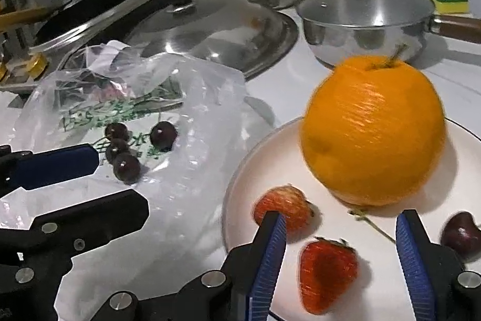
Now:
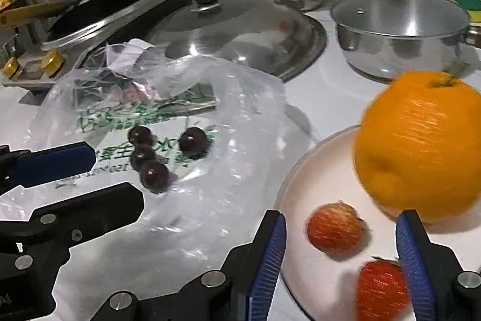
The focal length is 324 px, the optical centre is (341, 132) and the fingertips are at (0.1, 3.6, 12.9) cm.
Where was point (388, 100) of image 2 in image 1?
[328, 84]
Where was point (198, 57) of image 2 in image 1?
[167, 55]
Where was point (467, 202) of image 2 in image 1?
[411, 182]
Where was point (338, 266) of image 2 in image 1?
[287, 248]
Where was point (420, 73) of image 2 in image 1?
[364, 57]
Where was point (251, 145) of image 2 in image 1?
[208, 134]
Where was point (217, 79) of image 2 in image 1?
[183, 74]
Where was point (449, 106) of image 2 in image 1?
[386, 86]
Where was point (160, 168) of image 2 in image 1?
[132, 161]
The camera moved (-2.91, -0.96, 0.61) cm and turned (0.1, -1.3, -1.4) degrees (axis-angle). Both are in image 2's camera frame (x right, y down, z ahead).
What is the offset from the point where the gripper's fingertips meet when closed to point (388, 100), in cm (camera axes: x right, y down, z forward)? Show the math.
Same point in image 1: (328, 84)
Lens distortion: small
Without the rotation = (328, 84) rotated by (-0.1, 1.3, 1.4) degrees = (337, 84)
Disparity in x = 337 - 388 = -51 px
Pixels from centre = 337 - 341 = -4 px
Depth = (focal length * move right - pixels from centre * move ahead) / disparity = (324 * (-2.91) - (-4) * 0.61) / (-51) = (-942.84 - (-2.44)) / (-51) = -940.4 / (-51) = 18.4 cm
Right of the camera = (x - centre x) * depth / focal length = (388 - 341) * 18.4 / 324 = 2.7 cm
Down from the camera = (y - centre y) * depth / focal length = (100 - 132) * 18.4 / 324 = -1.8 cm
From the fingertips = (right, down, depth) - fingertips = (2.7, -1.8, 18.4) - (0.1, 3.6, 12.9) = (2.6, -5.4, 5.5) cm
If I closed now, would that point be between the fingertips? no
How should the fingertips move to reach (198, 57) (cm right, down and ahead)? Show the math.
Same point in image 1: (167, 55)
Lens distortion: too large to triangulate
Depth by eye: about 28.5 cm
Right of the camera: about -13.8 cm
Down from the camera: about -7.3 cm
From the fingertips = (right, down, depth) - fingertips = (-13.8, -7.3, 28.5) - (0.1, 3.6, 12.9) = (-13.9, -10.9, 15.6) cm
If I closed now, would that point be between the fingertips? no
